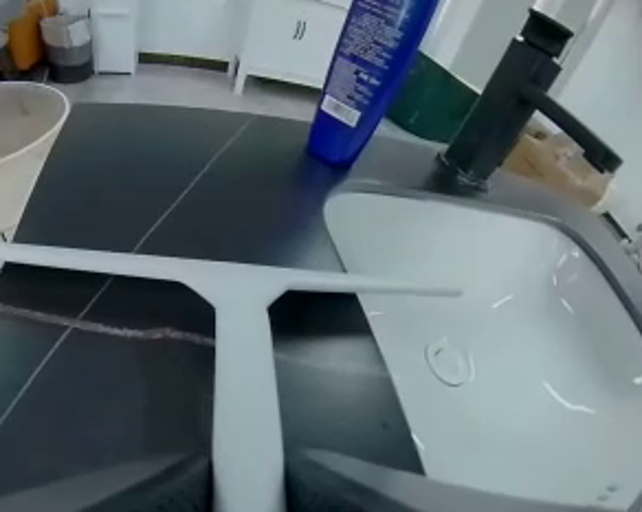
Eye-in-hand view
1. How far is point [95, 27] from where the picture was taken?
Approx. 159.5 centimeters.
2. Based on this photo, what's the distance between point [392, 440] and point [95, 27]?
Approx. 255.0 centimeters.
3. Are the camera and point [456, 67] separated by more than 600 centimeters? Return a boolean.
False
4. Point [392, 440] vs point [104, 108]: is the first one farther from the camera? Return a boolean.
False
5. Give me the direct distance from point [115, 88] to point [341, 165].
Approx. 216.5 centimeters.
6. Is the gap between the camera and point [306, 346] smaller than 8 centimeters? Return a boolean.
False
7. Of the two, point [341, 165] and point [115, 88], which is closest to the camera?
Point [341, 165].
